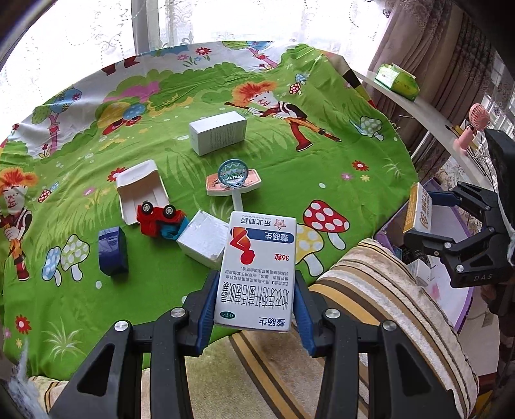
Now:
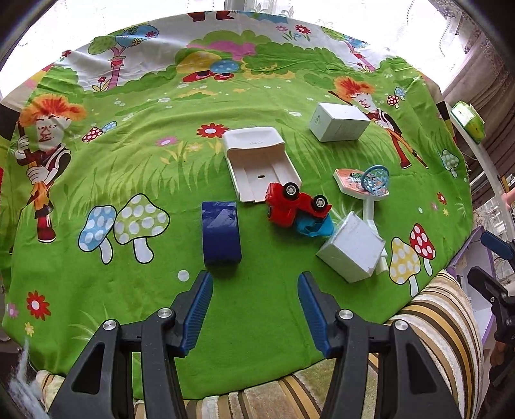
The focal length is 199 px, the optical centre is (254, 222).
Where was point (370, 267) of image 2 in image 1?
[214, 254]
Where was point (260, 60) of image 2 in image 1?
[163, 95]
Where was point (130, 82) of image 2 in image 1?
[65, 145]
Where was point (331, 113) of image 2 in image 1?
[197, 128]
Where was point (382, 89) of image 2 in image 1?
[285, 81]
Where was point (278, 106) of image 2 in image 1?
[170, 136]
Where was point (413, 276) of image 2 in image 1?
[311, 255]
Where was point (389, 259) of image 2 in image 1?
hidden
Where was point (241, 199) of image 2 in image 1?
[128, 223]
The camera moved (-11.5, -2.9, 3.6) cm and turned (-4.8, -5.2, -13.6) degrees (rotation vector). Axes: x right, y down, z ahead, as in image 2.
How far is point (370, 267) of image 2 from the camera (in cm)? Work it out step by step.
In image 1: (214, 254)
Lens distortion: too large to triangulate
Estimated depth ≈ 13.6 cm
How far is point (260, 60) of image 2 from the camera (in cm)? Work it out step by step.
In image 1: (163, 95)
Lens distortion: too large to triangulate
Estimated depth ≈ 31.2 cm
